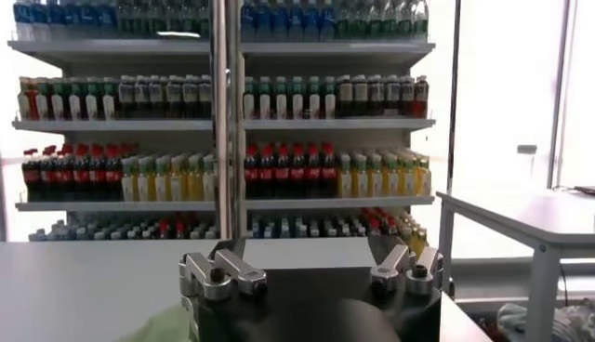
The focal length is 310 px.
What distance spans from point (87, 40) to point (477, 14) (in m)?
2.07

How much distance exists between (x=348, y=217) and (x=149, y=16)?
1.31m

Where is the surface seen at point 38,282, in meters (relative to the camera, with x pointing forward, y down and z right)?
(0.493, 0.173, -0.423)

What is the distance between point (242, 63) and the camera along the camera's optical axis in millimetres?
1369

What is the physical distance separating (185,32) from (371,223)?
120.3cm

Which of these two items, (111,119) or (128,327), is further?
(111,119)

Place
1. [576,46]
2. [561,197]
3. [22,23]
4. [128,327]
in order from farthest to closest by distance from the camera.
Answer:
[576,46] → [22,23] → [561,197] → [128,327]

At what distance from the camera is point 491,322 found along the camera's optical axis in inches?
47.28

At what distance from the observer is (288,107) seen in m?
1.40

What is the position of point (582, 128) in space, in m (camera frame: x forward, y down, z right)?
(1.992, -0.299, 1.833)

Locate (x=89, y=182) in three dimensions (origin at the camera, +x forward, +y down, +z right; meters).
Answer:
(1.361, 0.036, -0.940)

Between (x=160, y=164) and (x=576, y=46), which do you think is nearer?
(x=160, y=164)

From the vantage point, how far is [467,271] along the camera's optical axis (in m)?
2.05

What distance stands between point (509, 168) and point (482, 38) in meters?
0.84

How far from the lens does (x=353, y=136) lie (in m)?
1.71

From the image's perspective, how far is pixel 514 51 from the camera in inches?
74.36

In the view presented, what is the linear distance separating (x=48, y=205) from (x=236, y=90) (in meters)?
0.96

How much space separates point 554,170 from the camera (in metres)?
2.02

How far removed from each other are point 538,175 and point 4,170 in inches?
137.19

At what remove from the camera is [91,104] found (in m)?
1.34

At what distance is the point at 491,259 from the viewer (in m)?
2.07

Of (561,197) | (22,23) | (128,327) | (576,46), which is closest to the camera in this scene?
(128,327)

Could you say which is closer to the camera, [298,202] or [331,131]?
[298,202]
